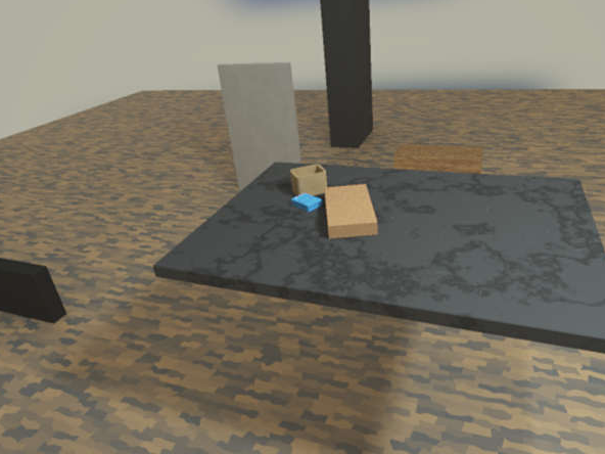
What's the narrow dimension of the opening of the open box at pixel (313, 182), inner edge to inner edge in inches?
~2 in.
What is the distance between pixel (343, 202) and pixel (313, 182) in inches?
~5 in.
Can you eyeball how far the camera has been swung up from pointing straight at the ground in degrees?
~61 deg.
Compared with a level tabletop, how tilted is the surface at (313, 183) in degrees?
~90 deg.
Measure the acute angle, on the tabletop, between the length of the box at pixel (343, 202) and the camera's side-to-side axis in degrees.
~90 deg.
